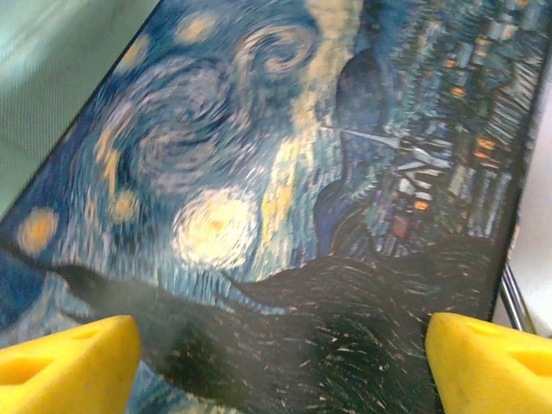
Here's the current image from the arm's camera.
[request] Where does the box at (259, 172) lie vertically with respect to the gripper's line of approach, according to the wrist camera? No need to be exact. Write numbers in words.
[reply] Three centimetres up.
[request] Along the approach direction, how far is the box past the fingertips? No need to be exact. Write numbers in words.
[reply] Five centimetres.
